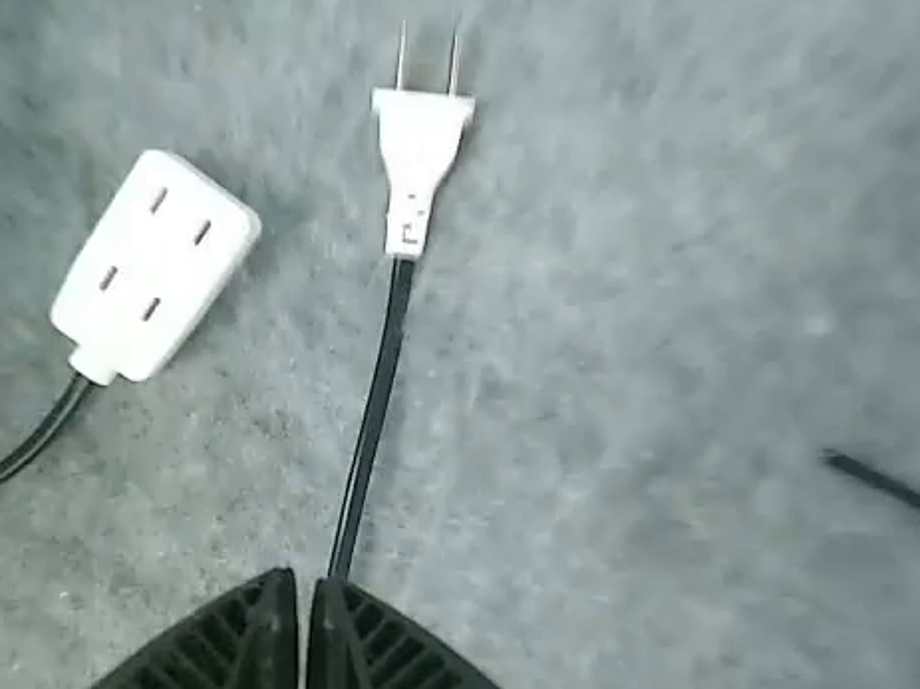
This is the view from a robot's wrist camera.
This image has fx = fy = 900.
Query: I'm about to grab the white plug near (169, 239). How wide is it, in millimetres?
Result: It measures about 31 mm.
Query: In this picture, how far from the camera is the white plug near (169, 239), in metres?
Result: 0.208 m from the camera.
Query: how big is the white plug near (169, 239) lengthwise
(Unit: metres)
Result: It's about 0.056 m long.
